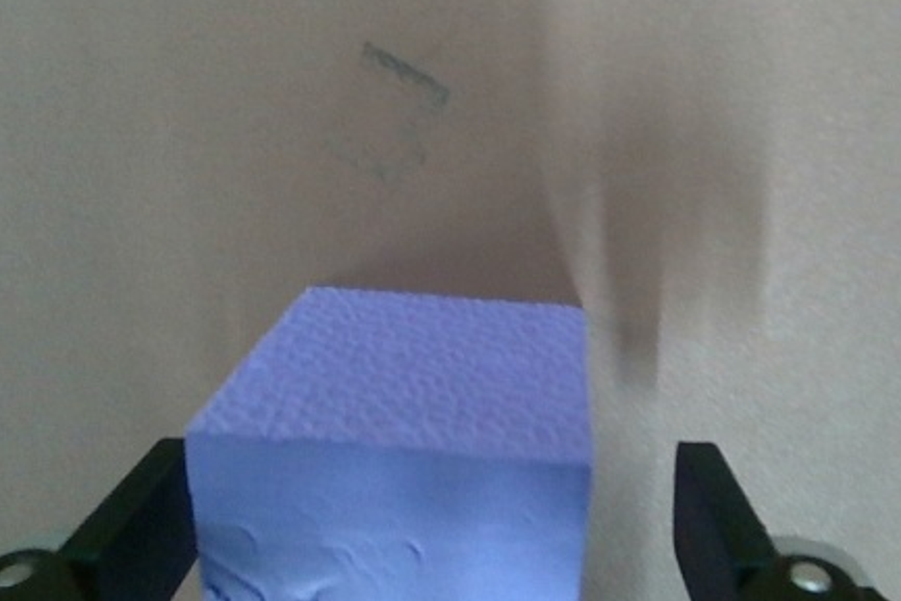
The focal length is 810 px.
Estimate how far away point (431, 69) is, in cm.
16.3
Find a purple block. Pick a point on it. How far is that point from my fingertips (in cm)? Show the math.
Where the fingertips would meet: at (438, 488), depth ≈ 16.4 cm
Purple block: at (388, 464), depth ≈ 11.4 cm
Ahead = object depth − fingertip depth = 11.4 − 16.4 = -5.0 cm
Right of the fingertips ≈ -0.4 cm
Down from the fingertips ≈ -2.3 cm
Total distance = √(ahead² + right² + down²) = √((-5.0)² + (-0.4)² + (-2.3)²) = 5.5 cm
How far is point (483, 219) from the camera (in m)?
0.168
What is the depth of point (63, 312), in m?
0.183
